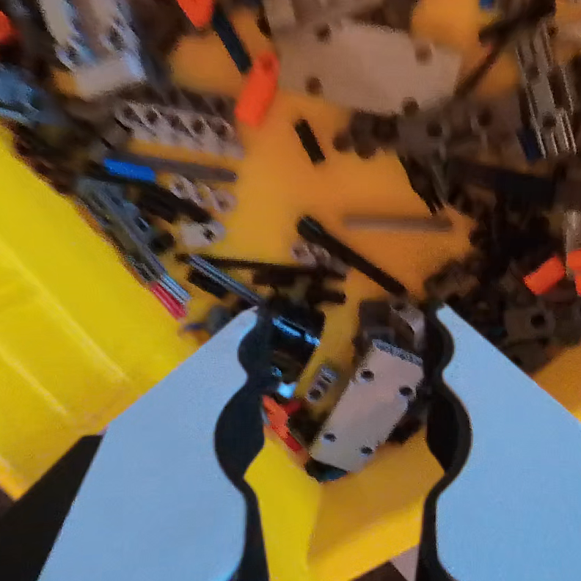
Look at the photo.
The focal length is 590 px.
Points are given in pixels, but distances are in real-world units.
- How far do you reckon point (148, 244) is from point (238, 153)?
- Somewhere around 4.7 centimetres.
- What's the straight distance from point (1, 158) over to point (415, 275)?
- It's about 14.6 centimetres.
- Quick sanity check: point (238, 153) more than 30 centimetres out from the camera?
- no
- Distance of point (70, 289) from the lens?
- 20.3 centimetres from the camera.
